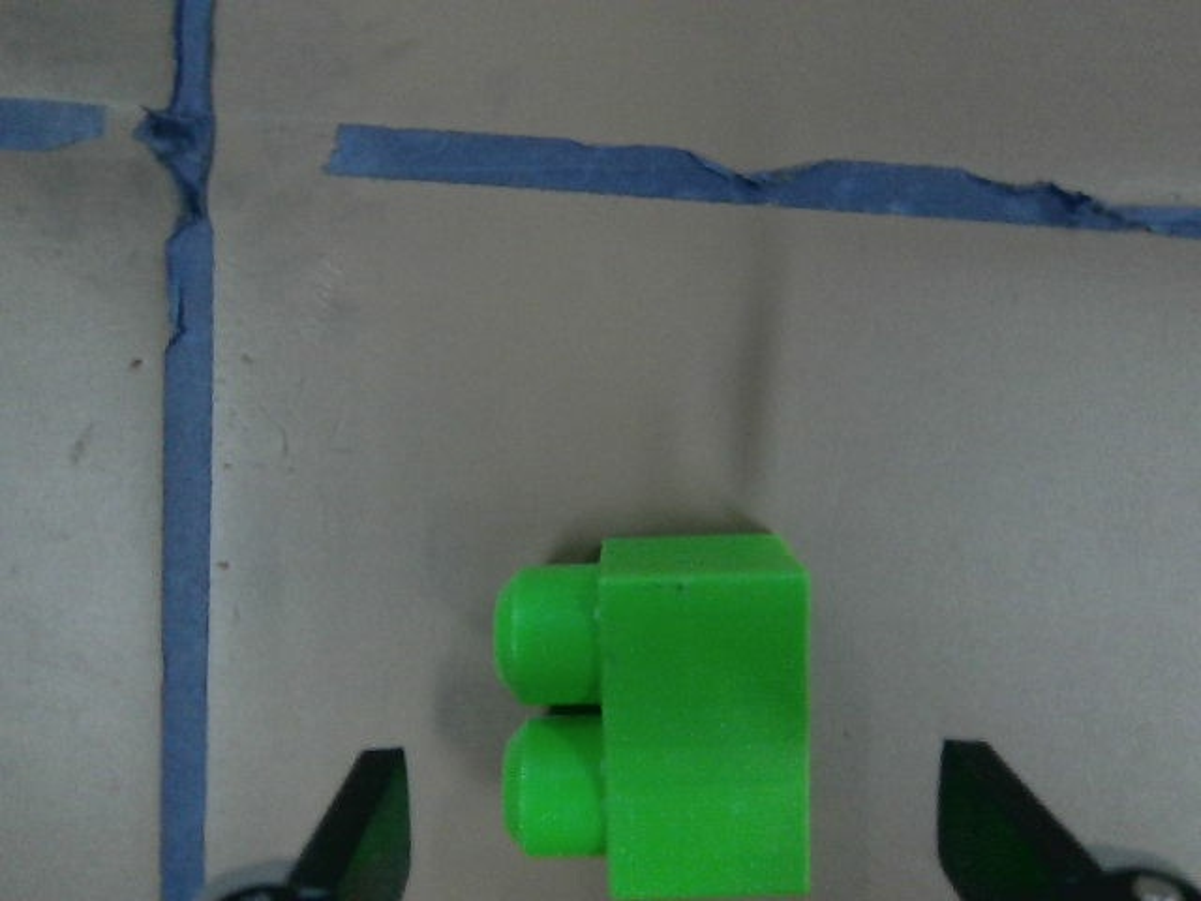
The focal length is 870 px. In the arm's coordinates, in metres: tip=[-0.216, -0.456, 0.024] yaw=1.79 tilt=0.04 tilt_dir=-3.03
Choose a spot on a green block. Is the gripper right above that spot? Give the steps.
Green block: at (682, 633)
Going straight down, the gripper lands at: (668, 764)
Offset right in the picture ≈ 0.003 m
Offset up in the picture ≈ 0.026 m
Picture right, in the arm's axes = (cos(yaw), sin(yaw)) = (cos(1.79), sin(1.79)) = (-0.217, 0.976)
Picture up, in the arm's axes = (-sin(yaw), cos(yaw)) = (-0.976, -0.217)
Move = offset right * picture right + offset up * picture up = 0.003 * (-0.217, 0.976) + 0.026 * (-0.976, -0.217) = (-0.026, -0.003) m
New position = tip + move = (-0.216, -0.456) + (-0.026, -0.003) = (-0.242, -0.459) m
Length of the move = sqrt((-0.026)^2 + (-0.003)^2) = 0.026 m
Lined up (within 0.02 m)? 0.026 >= 0.02, so no
